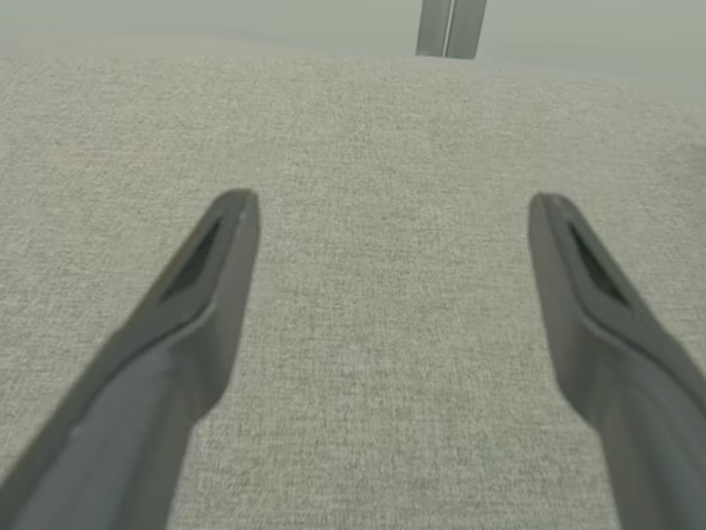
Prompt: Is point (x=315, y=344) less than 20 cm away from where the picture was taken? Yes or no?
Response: no

